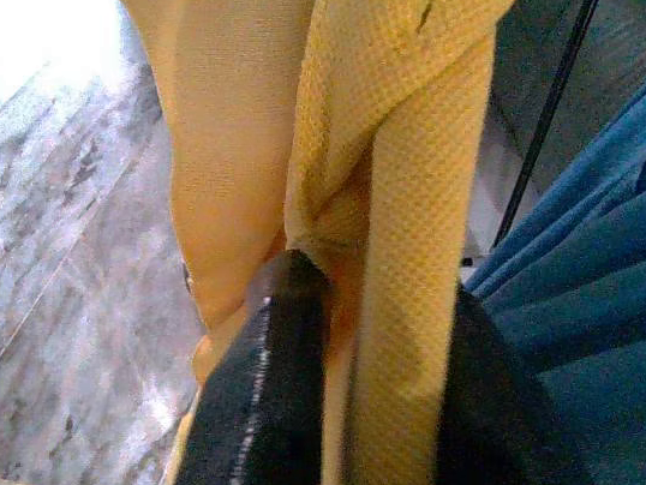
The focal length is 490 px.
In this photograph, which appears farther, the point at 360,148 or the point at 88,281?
the point at 88,281

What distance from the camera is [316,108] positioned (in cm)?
7.1

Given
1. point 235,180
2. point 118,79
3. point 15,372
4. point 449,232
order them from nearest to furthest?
1. point 449,232
2. point 235,180
3. point 15,372
4. point 118,79

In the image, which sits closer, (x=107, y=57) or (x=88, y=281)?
(x=88, y=281)

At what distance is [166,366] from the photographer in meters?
0.76

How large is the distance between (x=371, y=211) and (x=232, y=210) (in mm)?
64

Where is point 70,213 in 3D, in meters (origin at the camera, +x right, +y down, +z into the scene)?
(-0.459, -0.053, 0.876)

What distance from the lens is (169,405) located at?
2.386 ft

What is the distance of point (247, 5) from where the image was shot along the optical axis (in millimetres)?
92

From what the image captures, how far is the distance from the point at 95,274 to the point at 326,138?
844 mm

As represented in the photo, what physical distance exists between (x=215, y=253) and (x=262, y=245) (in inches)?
0.58

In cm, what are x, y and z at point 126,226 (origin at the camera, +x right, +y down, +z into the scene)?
(-35.6, -2.9, 87.7)

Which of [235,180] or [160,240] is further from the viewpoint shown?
[160,240]

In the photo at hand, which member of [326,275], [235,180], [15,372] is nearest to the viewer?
[326,275]

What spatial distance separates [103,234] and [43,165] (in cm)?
20.4

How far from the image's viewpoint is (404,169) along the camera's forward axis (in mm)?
58

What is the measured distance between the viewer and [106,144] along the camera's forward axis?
0.97m

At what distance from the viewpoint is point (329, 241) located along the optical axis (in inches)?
3.34

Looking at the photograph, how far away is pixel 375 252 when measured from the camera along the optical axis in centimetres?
6.2

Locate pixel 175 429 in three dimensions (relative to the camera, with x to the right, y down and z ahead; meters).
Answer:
(-0.217, 0.276, 0.711)

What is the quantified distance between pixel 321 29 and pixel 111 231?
34.95 inches

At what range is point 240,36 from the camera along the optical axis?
0.318ft

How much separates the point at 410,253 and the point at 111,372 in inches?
30.86
